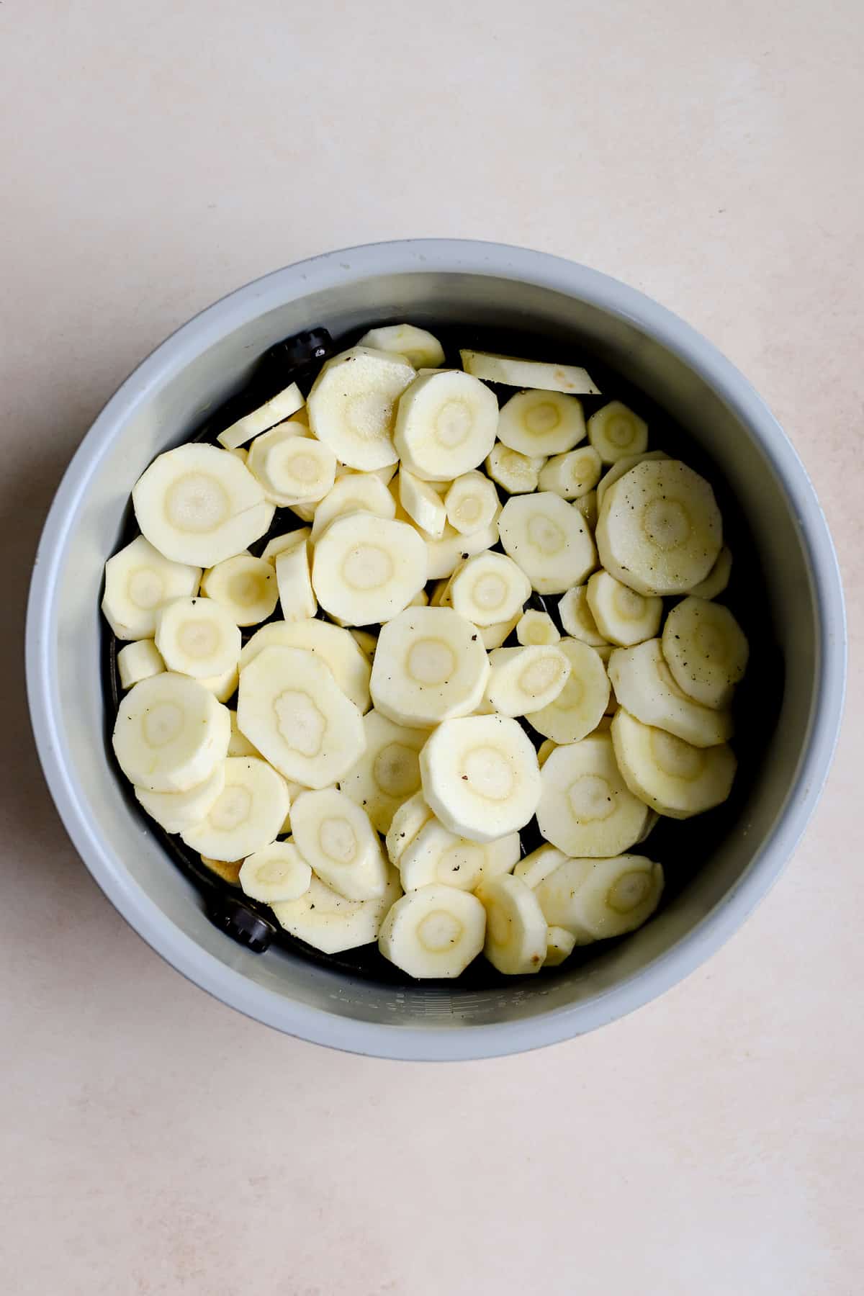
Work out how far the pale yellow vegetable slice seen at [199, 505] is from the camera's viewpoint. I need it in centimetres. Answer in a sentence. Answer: From where the picture was taken, the pale yellow vegetable slice seen at [199, 505] is about 45.4cm away.
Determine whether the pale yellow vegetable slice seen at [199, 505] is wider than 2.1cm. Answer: Yes.
